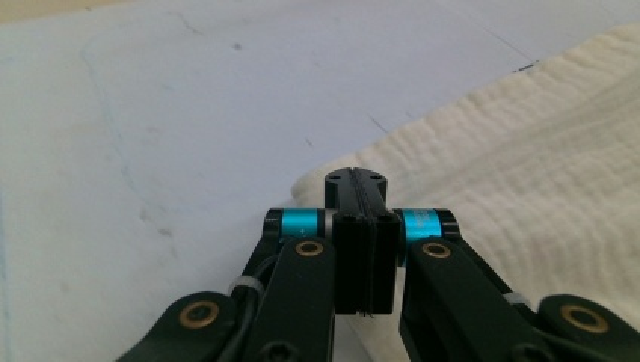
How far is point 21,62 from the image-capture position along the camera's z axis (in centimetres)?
20.7

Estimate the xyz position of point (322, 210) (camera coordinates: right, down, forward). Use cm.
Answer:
(0.1, 0.8, 9.0)

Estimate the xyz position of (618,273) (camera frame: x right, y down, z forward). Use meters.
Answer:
(0.134, 0.042, 0.146)

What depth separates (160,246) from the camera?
14.3 centimetres

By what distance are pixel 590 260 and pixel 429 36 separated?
0.186 meters

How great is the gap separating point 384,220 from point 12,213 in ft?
0.554

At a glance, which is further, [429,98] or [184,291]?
[429,98]

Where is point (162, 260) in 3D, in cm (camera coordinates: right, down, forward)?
(-6.8, 3.4, 14.0)

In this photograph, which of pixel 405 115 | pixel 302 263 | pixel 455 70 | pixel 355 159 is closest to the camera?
pixel 302 263

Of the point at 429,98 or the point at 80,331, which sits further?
the point at 429,98

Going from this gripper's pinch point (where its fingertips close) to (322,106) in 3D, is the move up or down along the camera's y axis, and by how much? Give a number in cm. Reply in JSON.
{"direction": "up", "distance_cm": 5.3}

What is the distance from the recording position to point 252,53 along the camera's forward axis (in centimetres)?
22.7

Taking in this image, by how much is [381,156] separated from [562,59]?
175 millimetres

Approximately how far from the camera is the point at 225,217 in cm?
15.3

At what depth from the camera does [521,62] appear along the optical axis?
24.1 cm

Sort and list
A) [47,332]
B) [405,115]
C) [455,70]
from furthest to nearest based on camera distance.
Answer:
[455,70] > [405,115] > [47,332]

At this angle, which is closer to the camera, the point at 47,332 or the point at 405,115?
the point at 47,332

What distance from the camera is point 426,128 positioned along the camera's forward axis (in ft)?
0.631

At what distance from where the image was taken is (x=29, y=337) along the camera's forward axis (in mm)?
120

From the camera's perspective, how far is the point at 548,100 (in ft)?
0.695

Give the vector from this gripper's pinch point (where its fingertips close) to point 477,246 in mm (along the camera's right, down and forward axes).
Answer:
(60, 21, 30)

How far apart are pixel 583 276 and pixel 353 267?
0.118 metres

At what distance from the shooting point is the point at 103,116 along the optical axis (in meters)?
0.185

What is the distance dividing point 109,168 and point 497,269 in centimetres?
18.8

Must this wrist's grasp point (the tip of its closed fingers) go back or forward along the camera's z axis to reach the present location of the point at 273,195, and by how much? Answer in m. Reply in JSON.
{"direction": "forward", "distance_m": 0.048}

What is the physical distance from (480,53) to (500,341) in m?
0.246

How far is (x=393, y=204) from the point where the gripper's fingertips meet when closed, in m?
0.056
